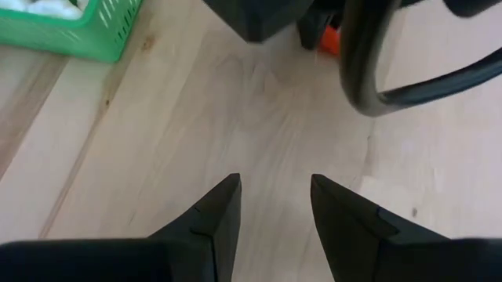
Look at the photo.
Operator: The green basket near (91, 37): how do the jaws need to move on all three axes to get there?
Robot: Left by 112 millimeters, up by 61 millimeters, forward by 74 millimeters
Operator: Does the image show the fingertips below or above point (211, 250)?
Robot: Above
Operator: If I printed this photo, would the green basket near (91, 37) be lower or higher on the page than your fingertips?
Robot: Higher
